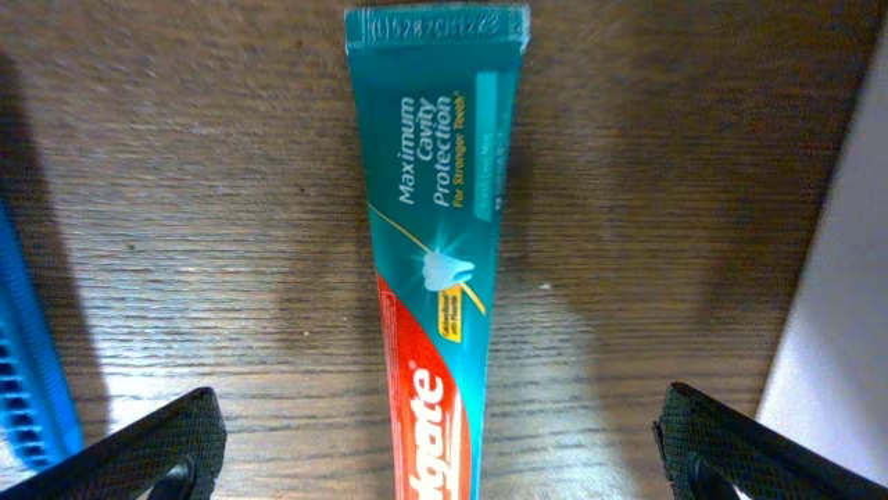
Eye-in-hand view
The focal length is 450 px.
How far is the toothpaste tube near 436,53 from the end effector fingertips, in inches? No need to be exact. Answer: approx. 3in
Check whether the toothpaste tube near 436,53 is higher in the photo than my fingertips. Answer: yes
